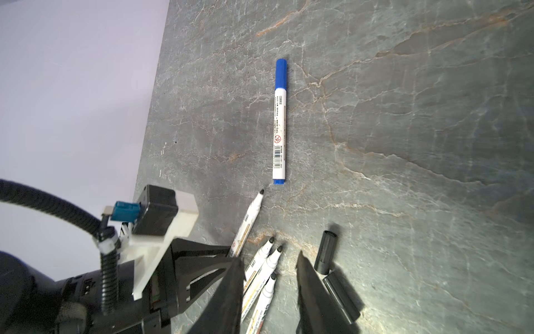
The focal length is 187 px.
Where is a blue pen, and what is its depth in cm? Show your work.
Pixel: (280, 124)
Opposite edges: (278, 184), (281, 58)
Span in pixels = √((281 − 278)² + (184 − 58)²) = 126 px
True span ≈ 13.8 cm
Distance = focal length × true span / span in pixels = 187 × 13.8 / 126 = 20.5 cm
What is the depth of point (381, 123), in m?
0.16
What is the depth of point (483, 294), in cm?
11.6
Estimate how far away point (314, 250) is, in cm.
18.8
